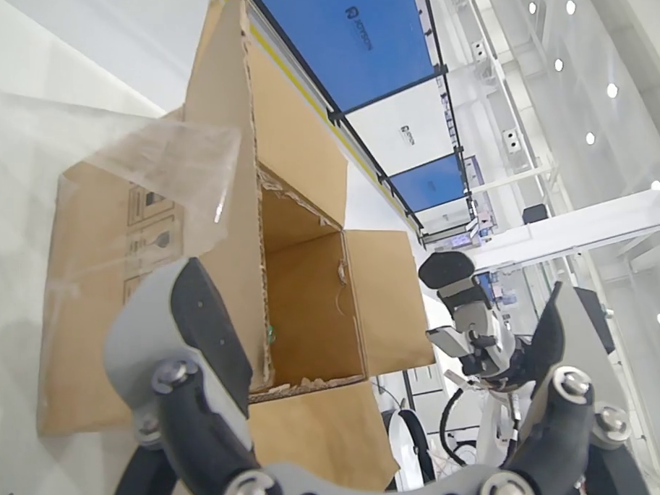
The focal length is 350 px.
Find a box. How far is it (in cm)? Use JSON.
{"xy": [338, 294], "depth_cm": 52.3}
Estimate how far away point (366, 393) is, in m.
0.45
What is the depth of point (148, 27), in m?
1.33
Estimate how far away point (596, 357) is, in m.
0.09
